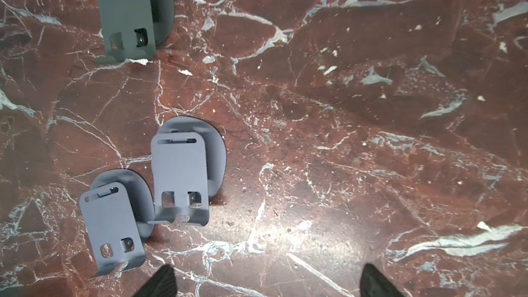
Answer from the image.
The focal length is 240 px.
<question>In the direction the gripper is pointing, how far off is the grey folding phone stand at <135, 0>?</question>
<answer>196 millimetres or so.</answer>
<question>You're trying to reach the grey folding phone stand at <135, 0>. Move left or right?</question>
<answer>Left, judging by the image.</answer>
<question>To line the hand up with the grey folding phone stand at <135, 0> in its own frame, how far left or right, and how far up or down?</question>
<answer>It's 126 millimetres left and 98 millimetres up in the gripper's frame.</answer>
